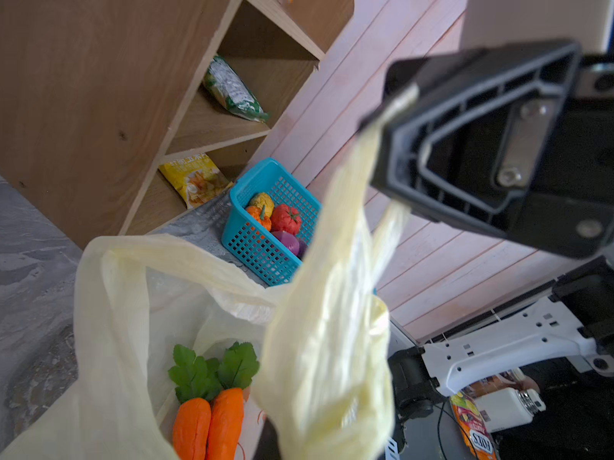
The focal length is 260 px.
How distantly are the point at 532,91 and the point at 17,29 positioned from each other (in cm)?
36.7

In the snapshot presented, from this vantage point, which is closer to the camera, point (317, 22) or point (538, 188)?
point (538, 188)

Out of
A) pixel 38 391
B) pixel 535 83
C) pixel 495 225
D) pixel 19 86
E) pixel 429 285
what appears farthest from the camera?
pixel 429 285

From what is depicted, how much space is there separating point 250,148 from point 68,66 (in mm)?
328

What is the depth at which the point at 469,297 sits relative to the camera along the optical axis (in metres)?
0.73

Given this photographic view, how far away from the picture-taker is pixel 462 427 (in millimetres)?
654

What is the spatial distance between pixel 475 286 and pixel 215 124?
2.405 feet

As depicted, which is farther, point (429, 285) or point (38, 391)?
point (429, 285)

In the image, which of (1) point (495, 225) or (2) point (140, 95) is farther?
(2) point (140, 95)

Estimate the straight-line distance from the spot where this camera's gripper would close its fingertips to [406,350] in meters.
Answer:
0.42

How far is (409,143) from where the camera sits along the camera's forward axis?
7.2cm

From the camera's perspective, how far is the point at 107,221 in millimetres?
273

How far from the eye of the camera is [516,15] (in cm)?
11.3

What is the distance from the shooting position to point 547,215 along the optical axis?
0.10m

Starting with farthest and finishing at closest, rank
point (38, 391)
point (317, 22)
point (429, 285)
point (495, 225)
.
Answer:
point (429, 285) > point (317, 22) > point (38, 391) > point (495, 225)

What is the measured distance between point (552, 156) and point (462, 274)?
27.32 inches

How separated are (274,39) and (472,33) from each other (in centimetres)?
40.9

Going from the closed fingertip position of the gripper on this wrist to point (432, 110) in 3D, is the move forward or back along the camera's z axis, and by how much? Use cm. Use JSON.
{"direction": "back", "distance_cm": 1.9}

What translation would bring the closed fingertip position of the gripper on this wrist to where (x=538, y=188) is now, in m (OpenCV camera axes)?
(0.097, -0.068, 0.015)

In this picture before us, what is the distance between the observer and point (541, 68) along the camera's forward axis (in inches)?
3.48

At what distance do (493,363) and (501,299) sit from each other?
0.42 m

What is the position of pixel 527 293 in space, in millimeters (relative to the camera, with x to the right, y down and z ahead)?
(555, 153, 686)

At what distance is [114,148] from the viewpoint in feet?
0.77

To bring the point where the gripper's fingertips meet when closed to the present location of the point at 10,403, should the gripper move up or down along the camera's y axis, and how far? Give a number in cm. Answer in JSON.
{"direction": "down", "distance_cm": 8.1}

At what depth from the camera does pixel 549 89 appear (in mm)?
90

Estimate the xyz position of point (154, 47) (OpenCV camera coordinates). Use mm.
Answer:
(-117, -130, 194)

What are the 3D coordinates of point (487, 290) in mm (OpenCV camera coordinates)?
(476, 152, 712)
